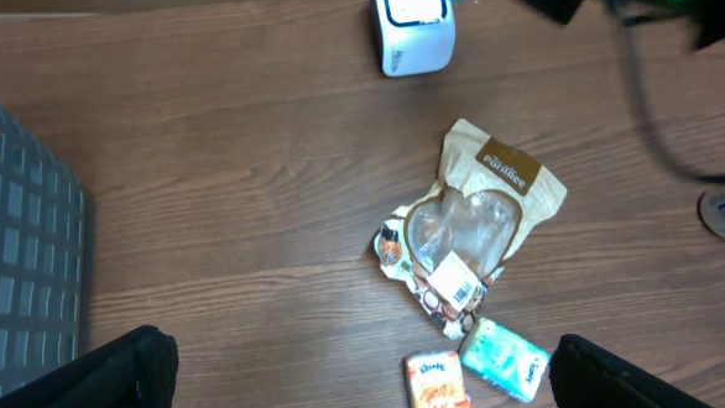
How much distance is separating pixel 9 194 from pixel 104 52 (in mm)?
301

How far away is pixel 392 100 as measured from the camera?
509 millimetres

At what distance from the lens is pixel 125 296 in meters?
0.417

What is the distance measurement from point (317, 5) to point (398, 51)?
15.9cm

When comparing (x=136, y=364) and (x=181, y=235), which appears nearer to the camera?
(x=136, y=364)

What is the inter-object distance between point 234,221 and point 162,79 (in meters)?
0.215

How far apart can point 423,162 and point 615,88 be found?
0.285 metres

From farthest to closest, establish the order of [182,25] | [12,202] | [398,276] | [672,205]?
[182,25]
[672,205]
[398,276]
[12,202]

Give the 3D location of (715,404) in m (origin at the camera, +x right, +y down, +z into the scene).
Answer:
(0.363, 0.206, 0.409)

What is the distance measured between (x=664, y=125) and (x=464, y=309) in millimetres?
367

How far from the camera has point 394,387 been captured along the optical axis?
400 mm

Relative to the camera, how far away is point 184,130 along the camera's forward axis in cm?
48.3

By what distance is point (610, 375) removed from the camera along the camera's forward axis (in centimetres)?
7.4

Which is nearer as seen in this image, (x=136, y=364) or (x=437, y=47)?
(x=136, y=364)

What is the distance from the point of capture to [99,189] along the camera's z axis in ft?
1.487

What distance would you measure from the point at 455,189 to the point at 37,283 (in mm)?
382

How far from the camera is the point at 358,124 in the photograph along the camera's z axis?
0.496 m

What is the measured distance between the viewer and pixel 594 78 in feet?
1.754

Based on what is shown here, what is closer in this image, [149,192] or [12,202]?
[12,202]

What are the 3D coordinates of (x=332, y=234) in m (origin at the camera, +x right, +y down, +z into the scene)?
(-0.034, 0.034, 0.449)

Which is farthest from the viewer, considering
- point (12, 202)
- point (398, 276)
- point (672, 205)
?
point (672, 205)

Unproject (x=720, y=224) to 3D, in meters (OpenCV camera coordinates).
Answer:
(0.407, 0.023, 0.454)

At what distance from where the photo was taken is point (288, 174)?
1.542ft
